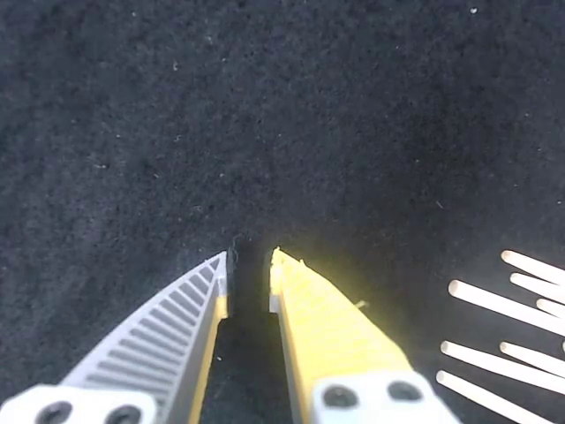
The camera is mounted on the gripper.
Tell me the distance from the viewpoint to the surface at (470, 345).
(1) 25.8 cm
(2) 14.8 cm
(2)

In this picture, how far from the camera is the surface at (265, 379)?
(1) 29.5 cm
(2) 13.9 cm
(2)

How far do you reckon the surface at (237, 390) is from the surface at (265, 379)?
1.0 cm.

distance camera the surface at (237, 390)
(1) 13.8 cm
(2) 57.2 cm
(3) 116.5 cm
(4) 28.1 cm
(1)

Find the depth of the surface at (333, 276).
(1) 21.6 cm
(2) 13.9 cm
(3) 8.9 cm
(2)

Quick one: how much further out is the surface at (473, 213) than the surface at (26, 51)?
(1) 2.3 cm
(2) 1.3 cm
(1)

I want to know how far the surface at (395, 31) is from the camera.
(1) 26.5 cm
(2) 13.6 cm
(2)

